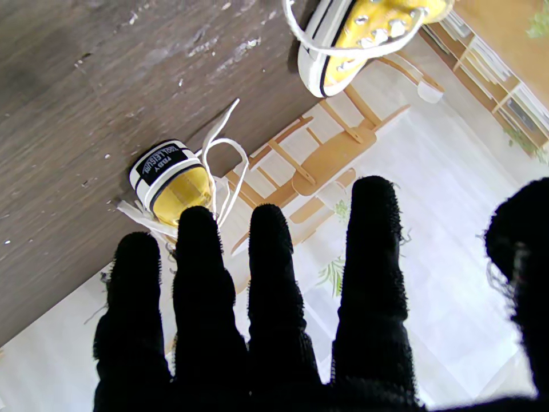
Q1. depth of the surface at (39, 264)
[centimetres]
A1. About 30.5 centimeters

Q2. Could you estimate how far the surface at (22, 53) is from the camera? [centimetres]
A2. About 11.4 centimeters

Q3. Please tell me the depth of the surface at (20, 359) as seen from the camera. [centimetres]
A3. About 49.3 centimeters

Q4. The surface at (274, 25) vs the surface at (460, 122): is the first one farther from the camera? Reply YES or NO.
A4. NO

Q5. How big is the depth gap between the surface at (121, 230) and the surface at (238, 79)? [centimetres]
A5. About 15.0 centimeters

